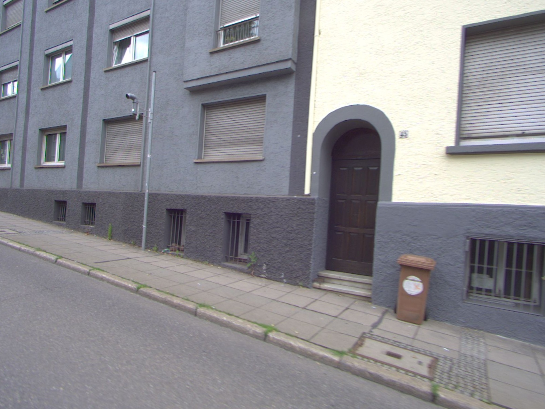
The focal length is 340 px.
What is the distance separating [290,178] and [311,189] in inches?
19.5

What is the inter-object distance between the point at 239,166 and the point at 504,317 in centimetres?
514

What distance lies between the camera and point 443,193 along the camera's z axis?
17.3ft

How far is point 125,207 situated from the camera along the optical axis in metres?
8.81

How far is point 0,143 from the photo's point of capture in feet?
44.1

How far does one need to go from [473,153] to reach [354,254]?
8.36ft

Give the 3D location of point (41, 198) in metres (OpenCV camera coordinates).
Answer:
(-7.74, -0.18, 11.00)

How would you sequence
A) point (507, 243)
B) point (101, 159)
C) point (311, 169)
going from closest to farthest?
point (507, 243) < point (311, 169) < point (101, 159)

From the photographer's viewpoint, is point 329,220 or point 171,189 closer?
point 329,220

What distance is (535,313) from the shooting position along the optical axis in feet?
15.6

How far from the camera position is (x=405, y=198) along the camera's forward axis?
553 centimetres

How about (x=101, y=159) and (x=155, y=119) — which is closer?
(x=155, y=119)

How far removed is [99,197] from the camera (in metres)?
9.43

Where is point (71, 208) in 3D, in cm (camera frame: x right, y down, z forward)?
(-614, 10, 1006)

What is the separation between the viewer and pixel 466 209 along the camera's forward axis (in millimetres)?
4990

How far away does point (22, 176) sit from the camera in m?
11.8

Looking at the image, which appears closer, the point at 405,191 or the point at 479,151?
the point at 479,151

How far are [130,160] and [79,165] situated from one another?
2.18 metres

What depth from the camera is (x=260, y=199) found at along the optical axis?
6724 mm

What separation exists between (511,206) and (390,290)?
6.69 feet

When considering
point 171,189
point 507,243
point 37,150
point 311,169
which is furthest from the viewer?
point 37,150

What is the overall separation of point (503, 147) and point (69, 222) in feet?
35.7

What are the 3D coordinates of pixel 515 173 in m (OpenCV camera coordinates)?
(3.41, -0.42, 4.84)
